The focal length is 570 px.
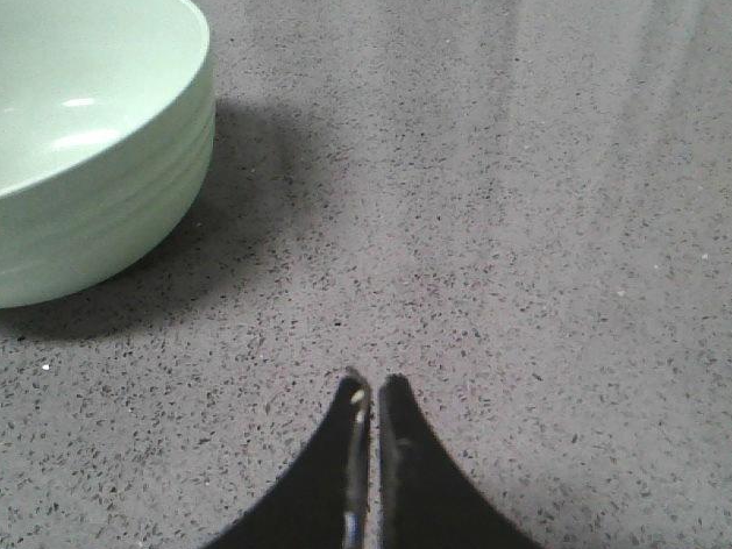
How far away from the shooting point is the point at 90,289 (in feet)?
0.940

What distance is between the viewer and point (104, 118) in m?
0.348

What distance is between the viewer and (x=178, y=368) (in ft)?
0.825

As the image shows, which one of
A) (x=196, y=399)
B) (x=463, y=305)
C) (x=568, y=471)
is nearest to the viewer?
(x=568, y=471)

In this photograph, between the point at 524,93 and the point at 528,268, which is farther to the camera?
the point at 524,93

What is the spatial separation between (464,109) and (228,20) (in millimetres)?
244

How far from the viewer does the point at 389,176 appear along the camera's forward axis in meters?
0.331

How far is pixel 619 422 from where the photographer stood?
0.220m

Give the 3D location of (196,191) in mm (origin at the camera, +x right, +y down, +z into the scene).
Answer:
(-82, -40, 275)

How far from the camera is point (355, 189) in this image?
0.326 m

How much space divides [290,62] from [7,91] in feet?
0.619

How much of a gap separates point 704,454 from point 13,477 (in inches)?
10.19

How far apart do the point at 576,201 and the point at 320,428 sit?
0.817 feet

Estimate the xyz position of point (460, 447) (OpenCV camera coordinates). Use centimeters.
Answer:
(3.6, 6.5, 21.8)

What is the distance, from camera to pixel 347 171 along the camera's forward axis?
0.337m

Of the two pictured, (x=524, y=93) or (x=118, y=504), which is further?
(x=524, y=93)

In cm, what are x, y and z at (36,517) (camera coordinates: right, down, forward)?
(-12.0, 8.8, 21.2)

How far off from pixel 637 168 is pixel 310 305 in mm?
200

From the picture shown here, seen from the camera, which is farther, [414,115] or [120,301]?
[414,115]

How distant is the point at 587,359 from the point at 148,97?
278mm

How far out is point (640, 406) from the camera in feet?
0.734

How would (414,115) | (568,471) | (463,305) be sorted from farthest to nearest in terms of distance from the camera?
(414,115) > (463,305) > (568,471)

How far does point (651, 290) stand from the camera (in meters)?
0.261
